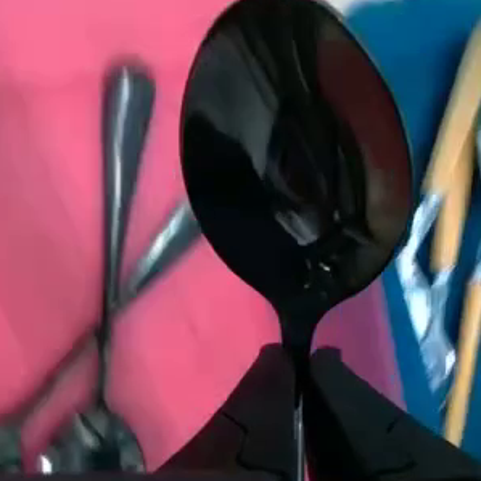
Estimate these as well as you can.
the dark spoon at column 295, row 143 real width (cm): 3.9
